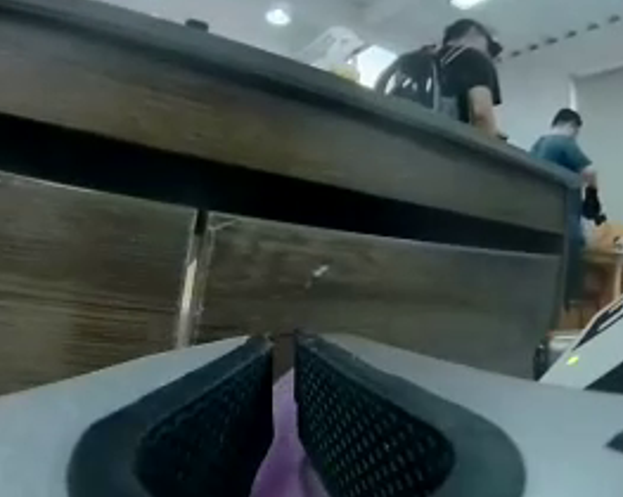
**What depth would a depth sensor at the camera report for the point at <349, 93>? Use a full sentence.**
The point at <349, 93> has a depth from the camera of 20.3 cm.

**how far away is the point at <534, 20> from the point at <330, 315>
Use a full sentence.**
In the real scene, the point at <330, 315> and the point at <534, 20> are separated by 412.2 cm, point to point.

**Relative to the camera, is the point at <330, 315> farther off than the point at <534, 20>?**
no

**Please identify which of the point at <399, 195> and the point at <245, 166> is nearest the camera. Use a full sentence.**
Between the point at <399, 195> and the point at <245, 166>, the lens is nearest to the point at <245, 166>.

